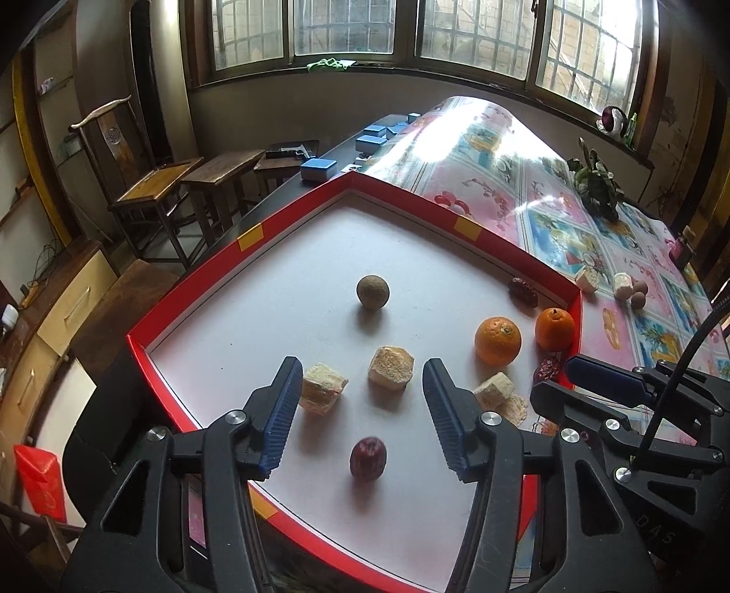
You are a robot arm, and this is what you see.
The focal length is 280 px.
Work out how far the brown ball at (373,292) is from the camera's viewpoint.
A. 0.37 m B. 0.18 m C. 0.09 m
Answer: B
Work out how far the red date at (367,459) is from the camera's viewpoint.
A. 0.04 m B. 0.20 m C. 0.12 m D. 0.07 m
Answer: C
Work out how far the tray at (251,304) is from the camera's viewpoint.
A. 0.13 m B. 0.41 m C. 0.28 m D. 0.19 m
Answer: D
Work out how far the spot at (563,317) is from the camera's viewpoint.
A. 1.56 m B. 0.74 m C. 0.17 m D. 0.35 m
Answer: C
Work out how far the spot at (457,103) is from the camera's viewpoint.
A. 0.84 m B. 0.44 m C. 0.24 m D. 1.59 m
Answer: B
Work out how far the spot at (540,466) is from the camera's viewpoint.
A. 0.06 m B. 0.11 m C. 0.20 m
Answer: A
Compute the depth of the spot at (236,93) in camera coordinates.
A. 2.28 m B. 4.43 m C. 1.18 m
Answer: C
Report the depth value at the spot at (380,229).
A. 0.15 m B. 0.73 m C. 0.26 m D. 0.43 m
Answer: C
